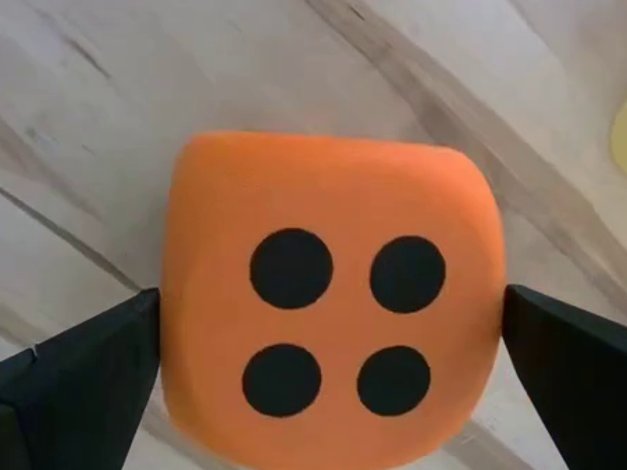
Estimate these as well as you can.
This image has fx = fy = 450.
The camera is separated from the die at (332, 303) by 100 mm.
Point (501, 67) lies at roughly 177 mm from the camera.
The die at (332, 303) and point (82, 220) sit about 107 mm from each other.
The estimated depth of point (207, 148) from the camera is 99 mm.
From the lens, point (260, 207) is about 95 mm away.
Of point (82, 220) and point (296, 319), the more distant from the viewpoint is point (82, 220).
